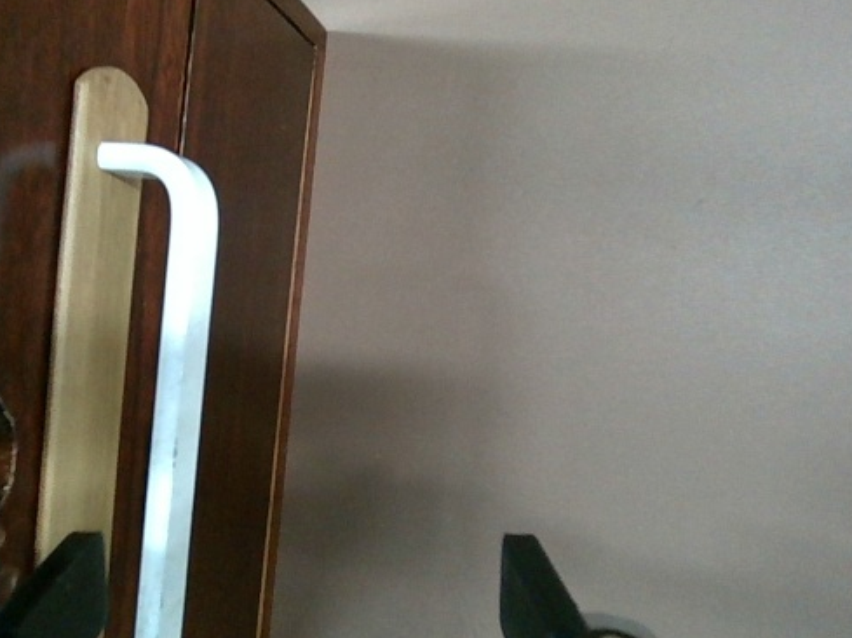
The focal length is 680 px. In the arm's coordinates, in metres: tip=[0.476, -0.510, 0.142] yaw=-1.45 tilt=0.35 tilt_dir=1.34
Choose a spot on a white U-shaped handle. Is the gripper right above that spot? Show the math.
White U-shaped handle: pixel (194, 218)
Going straight down, the gripper lands at: (432, 458)
Gap right in the image ≈ -0.028 m
Gap up in the image ≈ 0.088 m
Image right, in the arm's axes = (cos(yaw), sin(yaw)) = (cos(-1.45), sin(-1.45)) = (0.121, -0.993)
Image up, in the arm's axes = (-sin(yaw), cos(yaw)) = (0.993, 0.121)
Move = gap right × image right + gap up × image up = -0.028 × (0.121, -0.993) + 0.088 × (0.993, 0.121) = (0.084, 0.038) m
Goal = tip + move = (0.476, -0.510) + (0.084, 0.038) = (0.560, -0.472) m
Distance to move = √(0.084² + 0.038²) = 0.092 m
Lined up (within 0.02 m)? 0.092 ≥ 0.02, so no
